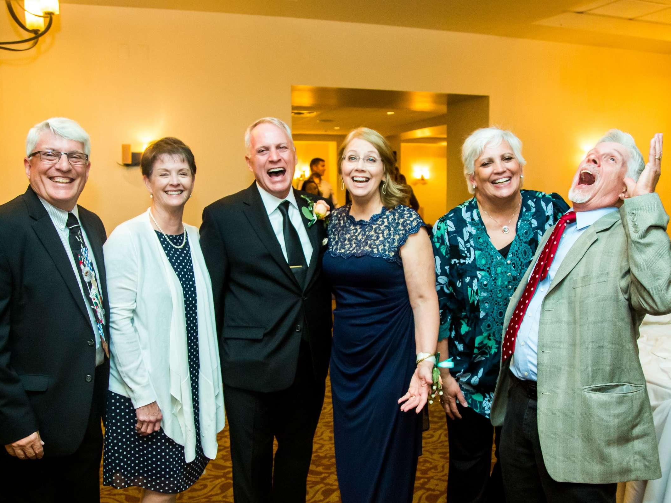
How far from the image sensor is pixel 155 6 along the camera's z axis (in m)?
5.65

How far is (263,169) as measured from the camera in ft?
7.15

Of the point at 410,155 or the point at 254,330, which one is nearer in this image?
the point at 254,330

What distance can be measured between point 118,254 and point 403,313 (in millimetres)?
1112

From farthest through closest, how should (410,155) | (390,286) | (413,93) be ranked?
(410,155) > (413,93) > (390,286)

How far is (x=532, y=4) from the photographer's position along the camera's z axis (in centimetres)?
581

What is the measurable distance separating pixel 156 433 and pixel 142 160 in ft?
3.40

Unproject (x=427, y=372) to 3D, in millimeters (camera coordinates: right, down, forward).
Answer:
(354, 468, 1979)

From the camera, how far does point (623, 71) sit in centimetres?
801

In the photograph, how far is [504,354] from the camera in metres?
1.81

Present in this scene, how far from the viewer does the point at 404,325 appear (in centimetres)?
207

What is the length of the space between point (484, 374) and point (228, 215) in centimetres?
123

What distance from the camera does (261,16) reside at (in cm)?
606

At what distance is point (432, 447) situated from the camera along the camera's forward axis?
3.45m

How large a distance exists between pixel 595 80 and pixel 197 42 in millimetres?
5874

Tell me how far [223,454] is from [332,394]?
1.56 meters

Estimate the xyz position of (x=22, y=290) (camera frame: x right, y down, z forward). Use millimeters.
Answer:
(-1007, 125, 1624)

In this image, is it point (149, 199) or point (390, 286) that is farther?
point (149, 199)

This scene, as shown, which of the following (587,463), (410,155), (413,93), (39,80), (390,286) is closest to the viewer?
(587,463)

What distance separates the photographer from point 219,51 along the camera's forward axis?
5.97 m

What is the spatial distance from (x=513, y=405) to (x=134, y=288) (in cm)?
140

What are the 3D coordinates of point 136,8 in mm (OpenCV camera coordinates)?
(-2234, -2722, 5681)
